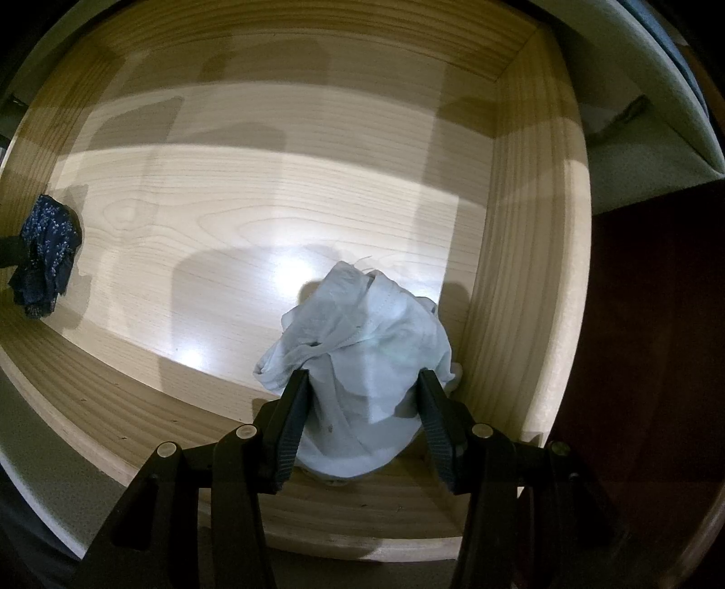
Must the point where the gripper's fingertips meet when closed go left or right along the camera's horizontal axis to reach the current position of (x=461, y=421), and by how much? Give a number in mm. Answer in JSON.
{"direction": "right", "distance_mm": 28}

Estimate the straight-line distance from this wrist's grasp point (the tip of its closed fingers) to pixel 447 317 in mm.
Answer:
57

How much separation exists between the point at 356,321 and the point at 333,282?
16 mm

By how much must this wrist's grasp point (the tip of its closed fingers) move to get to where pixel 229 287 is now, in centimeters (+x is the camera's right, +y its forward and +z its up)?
(-7.1, 0.8, 4.6)

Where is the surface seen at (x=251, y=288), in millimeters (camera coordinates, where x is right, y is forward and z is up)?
(-57, 138, 9)

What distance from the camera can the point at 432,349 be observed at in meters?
0.100

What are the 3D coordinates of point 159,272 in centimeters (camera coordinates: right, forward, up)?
(-11.9, 13.3, 1.9)

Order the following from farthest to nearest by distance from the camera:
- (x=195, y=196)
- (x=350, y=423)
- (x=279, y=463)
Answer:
(x=195, y=196) > (x=350, y=423) > (x=279, y=463)

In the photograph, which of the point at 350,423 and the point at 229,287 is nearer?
the point at 350,423

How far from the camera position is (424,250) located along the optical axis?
14.3 cm

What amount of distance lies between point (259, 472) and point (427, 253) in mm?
125

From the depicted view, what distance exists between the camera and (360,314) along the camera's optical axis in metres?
0.096

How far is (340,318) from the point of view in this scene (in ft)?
0.315

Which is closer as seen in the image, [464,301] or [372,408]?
[372,408]

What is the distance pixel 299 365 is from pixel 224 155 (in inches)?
4.94

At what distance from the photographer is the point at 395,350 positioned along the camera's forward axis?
98 mm

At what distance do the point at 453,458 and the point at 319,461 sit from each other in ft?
0.178

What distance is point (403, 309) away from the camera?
0.324ft

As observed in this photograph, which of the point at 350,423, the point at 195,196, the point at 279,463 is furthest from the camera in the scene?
the point at 195,196

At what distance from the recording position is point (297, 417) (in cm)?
8.2

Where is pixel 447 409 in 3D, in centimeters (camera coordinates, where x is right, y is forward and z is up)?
(2.6, 7.8, -3.2)

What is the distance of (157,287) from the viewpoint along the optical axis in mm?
134

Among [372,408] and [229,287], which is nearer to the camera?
[372,408]

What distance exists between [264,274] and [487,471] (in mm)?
129

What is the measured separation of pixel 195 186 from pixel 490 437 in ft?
0.591

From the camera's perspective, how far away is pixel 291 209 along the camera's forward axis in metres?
0.137
